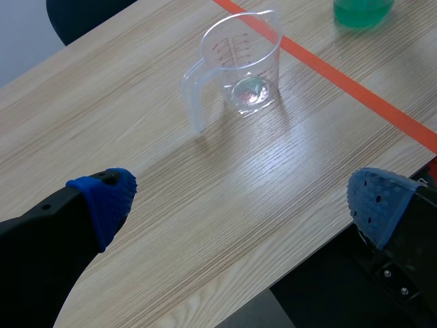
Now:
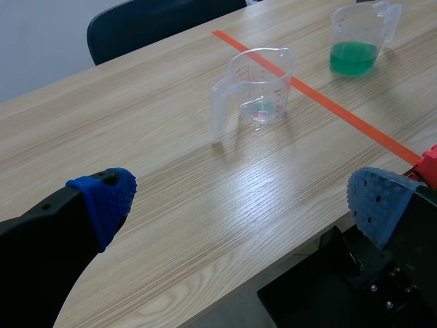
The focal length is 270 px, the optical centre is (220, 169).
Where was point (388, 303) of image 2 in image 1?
[403, 289]
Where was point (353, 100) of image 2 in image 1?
[362, 64]
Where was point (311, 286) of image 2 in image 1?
[320, 271]
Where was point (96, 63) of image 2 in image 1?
[66, 43]
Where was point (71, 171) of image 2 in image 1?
[49, 184]
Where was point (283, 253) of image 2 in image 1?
[275, 276]
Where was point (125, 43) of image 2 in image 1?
[94, 12]
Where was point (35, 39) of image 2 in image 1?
out of view
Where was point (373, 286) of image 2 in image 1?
[386, 272]
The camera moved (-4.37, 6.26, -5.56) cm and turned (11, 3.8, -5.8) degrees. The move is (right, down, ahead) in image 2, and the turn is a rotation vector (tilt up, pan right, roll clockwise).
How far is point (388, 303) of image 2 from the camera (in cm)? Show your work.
Match in image 1: (403, 289)
Lens distortion: small
Corrected for the turn = (403, 289) rotated by (-11, -3.8, 5.8) degrees = (381, 370)
Disparity in y = 370 - 303 = 67 px
Pixels from centre = 370 - 169 = 201 px
Depth = (focal length · move down - pixels from centre · move ahead) / disparity = (270 · 6.26 - 201 · (-5.56)) / 67 = (1690.2 - (-1117.56)) / 67 = 2807.76 / 67 = 41.9 cm
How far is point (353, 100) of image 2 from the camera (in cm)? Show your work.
Match in image 1: (362, 64)
Lens distortion: small
Corrected for the turn = (362, 64) rotated by (-11, -3.8, 5.8) degrees = (340, 135)
Disparity in y = 135 - 100 = 35 px
Pixels from centre = 135 - 169 = -34 px
Depth = (focal length · move down - pixels from centre · move ahead) / disparity = (270 · 6.26 - (-34) · (-5.56)) / 35 = (1690.2 - 189.04) / 35 = 1501.16 / 35 = 42.9 cm
